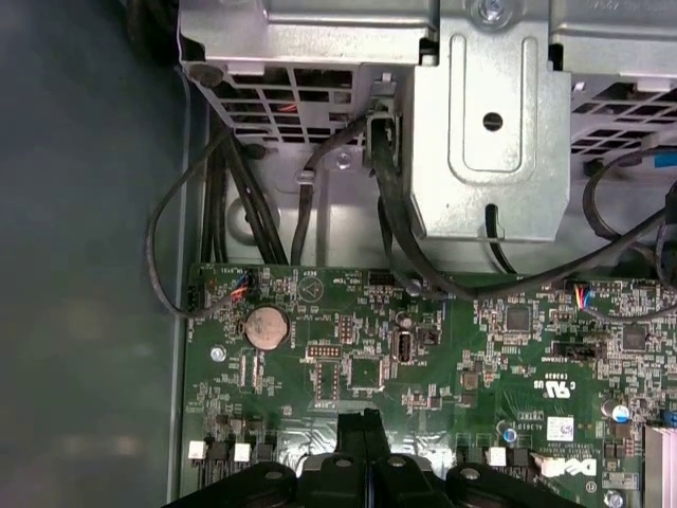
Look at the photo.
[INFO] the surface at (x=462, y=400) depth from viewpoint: 0.203 m
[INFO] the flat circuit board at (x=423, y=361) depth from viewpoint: 0.205 m
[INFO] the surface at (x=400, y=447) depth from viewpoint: 0.203 m
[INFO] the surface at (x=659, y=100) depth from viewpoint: 0.147 m
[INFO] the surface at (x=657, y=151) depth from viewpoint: 0.191 m
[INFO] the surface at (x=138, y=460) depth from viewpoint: 0.165 m
